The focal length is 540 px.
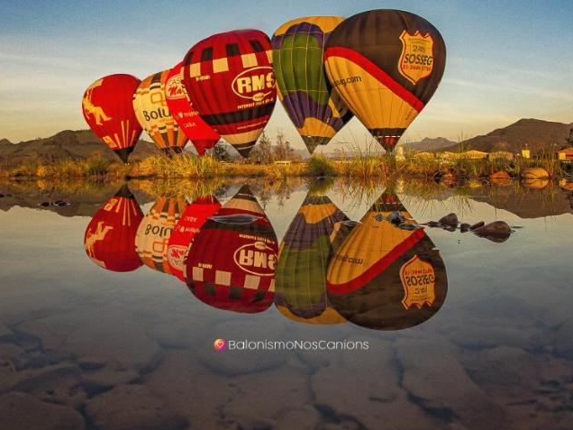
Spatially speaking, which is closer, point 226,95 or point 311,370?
point 311,370

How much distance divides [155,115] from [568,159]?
2032 cm

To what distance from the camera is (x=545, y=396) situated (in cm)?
233

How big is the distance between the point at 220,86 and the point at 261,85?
1.68m

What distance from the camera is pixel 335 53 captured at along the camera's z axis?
1907cm

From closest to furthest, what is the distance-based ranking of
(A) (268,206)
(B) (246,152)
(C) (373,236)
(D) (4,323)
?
(D) (4,323) < (C) (373,236) < (A) (268,206) < (B) (246,152)

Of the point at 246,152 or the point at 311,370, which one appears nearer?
the point at 311,370

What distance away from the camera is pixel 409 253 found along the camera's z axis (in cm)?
552

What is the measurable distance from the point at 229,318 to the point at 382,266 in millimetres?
1872

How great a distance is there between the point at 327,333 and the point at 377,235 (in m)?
3.59

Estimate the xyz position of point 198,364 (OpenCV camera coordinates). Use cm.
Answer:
(-44, 74, 279)

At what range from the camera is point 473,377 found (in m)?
2.53

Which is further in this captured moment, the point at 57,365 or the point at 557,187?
the point at 557,187

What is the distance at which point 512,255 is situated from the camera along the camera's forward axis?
560 cm

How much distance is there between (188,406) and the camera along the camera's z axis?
235 centimetres

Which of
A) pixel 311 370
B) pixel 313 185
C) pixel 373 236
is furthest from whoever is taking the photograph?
pixel 313 185

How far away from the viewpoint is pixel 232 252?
5753mm

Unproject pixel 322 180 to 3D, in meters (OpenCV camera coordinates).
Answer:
(1.54, -1.52, 23.22)

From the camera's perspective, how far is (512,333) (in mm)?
3122

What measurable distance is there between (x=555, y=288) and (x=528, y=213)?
5826mm

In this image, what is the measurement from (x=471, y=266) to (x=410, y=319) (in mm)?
1859

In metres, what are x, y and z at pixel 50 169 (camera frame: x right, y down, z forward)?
(-12.53, -2.44, 28.69)

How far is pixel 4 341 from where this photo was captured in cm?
316
